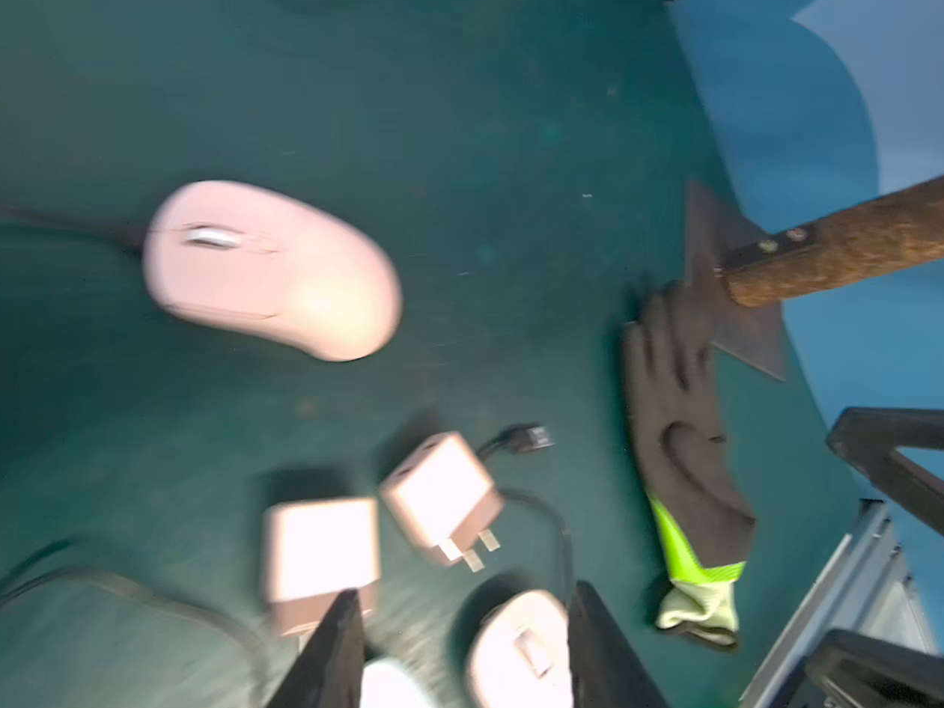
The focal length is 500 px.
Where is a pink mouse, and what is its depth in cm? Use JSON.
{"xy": [272, 272], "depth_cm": 21.0}
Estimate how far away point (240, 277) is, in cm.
20.5
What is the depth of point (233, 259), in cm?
20.5
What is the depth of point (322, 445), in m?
0.234
